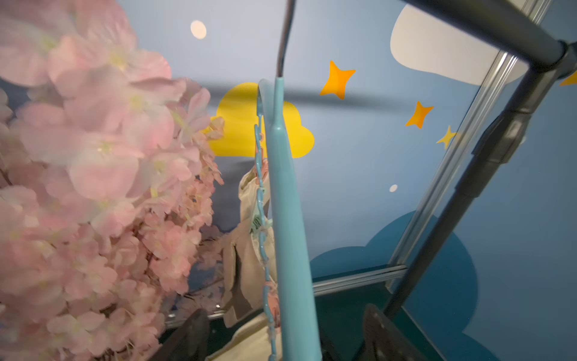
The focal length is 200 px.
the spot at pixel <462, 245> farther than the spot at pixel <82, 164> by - 52 cm
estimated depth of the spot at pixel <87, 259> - 19 cm
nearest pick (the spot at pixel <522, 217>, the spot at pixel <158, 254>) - the spot at pixel <158, 254>
